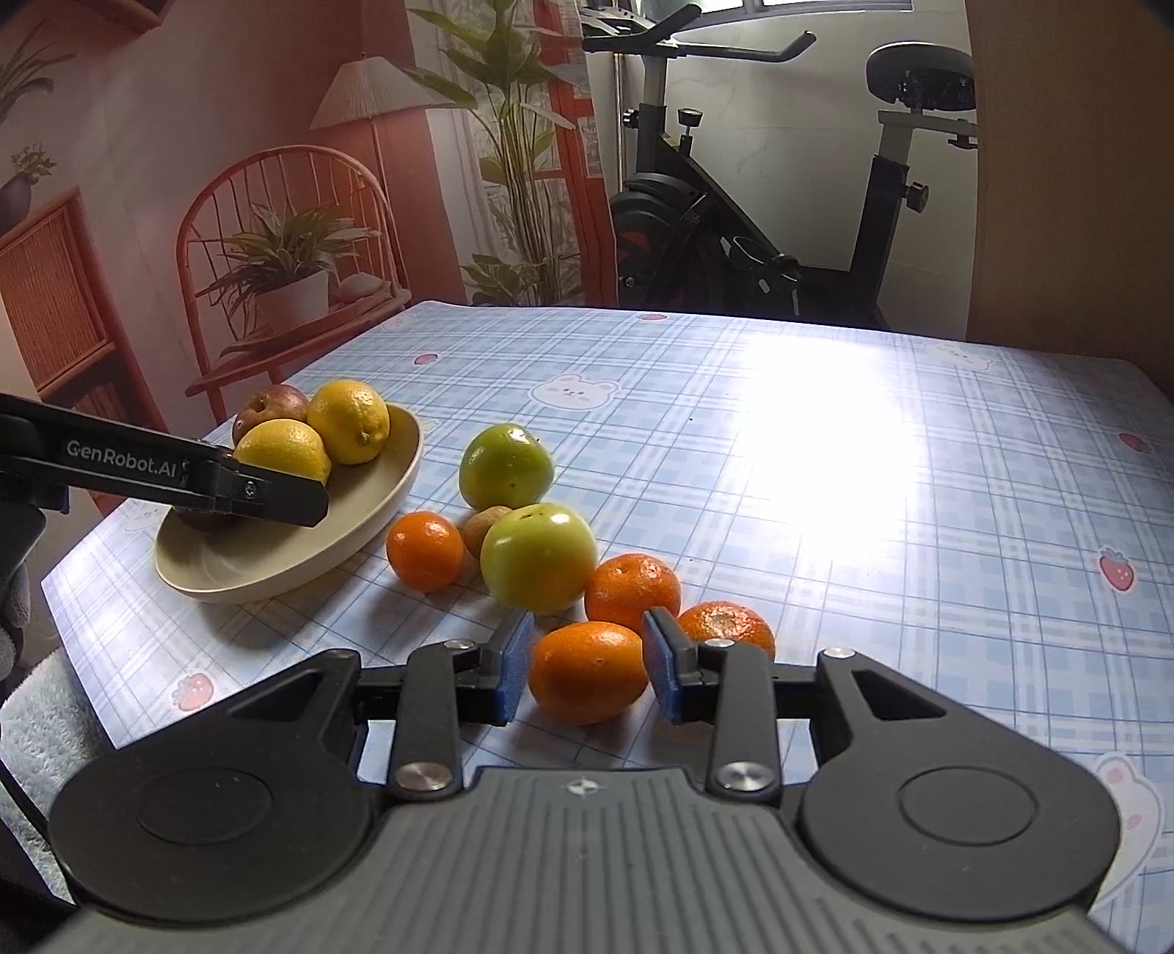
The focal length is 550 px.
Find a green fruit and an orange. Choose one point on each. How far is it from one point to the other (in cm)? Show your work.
Green fruit: pixel (507, 468), depth ≈ 26.4 cm
Orange: pixel (585, 667), depth ≈ 14.5 cm
Gap across the image ≈ 6.8 cm
Depth gap = 26.4 - 14.5 = 11.9 cm
Straight-line distance = √(gap across the image² + depth gap²) = √(6.8² + 11.9²) = 13.7 cm
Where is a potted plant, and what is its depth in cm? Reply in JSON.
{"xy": [283, 263], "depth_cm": 79.6}
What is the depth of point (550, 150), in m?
1.000
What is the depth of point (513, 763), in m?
0.172
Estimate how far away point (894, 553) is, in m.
0.219
